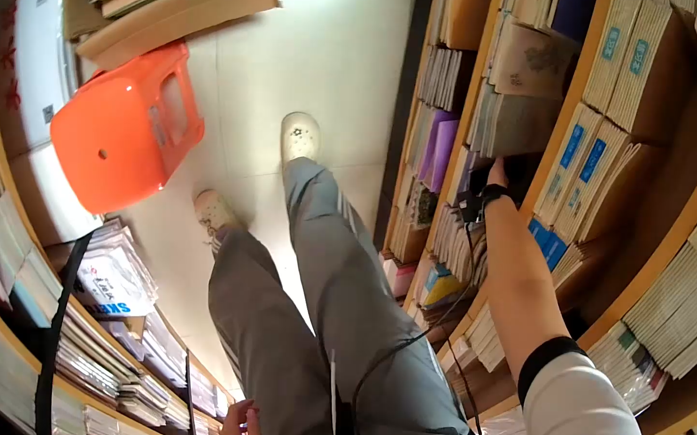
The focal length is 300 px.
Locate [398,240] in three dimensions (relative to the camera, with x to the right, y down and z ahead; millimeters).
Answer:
(156, 72, 928)

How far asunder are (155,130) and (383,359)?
21.04 inches

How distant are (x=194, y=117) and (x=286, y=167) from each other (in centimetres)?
27.9

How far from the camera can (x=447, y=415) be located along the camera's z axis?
0.35 meters

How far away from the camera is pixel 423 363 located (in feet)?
1.35

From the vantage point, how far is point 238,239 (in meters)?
0.76

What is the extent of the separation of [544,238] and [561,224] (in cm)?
4.9

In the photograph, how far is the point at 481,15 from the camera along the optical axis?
1.507 ft

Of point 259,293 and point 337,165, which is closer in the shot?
point 259,293

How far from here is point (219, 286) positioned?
2.136 feet

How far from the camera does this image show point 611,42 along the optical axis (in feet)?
0.67

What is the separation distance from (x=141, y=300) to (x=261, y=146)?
587mm

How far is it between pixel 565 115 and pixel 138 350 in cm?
119.7

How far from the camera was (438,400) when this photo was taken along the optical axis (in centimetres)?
36.4

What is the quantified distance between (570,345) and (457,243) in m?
0.44

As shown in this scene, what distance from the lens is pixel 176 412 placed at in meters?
0.82

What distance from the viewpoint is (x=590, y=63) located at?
0.25m

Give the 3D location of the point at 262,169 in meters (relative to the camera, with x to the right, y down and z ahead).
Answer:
(-0.246, -0.134, 0.812)

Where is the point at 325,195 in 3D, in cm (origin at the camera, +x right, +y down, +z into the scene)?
(-5.4, -5.1, 68.8)
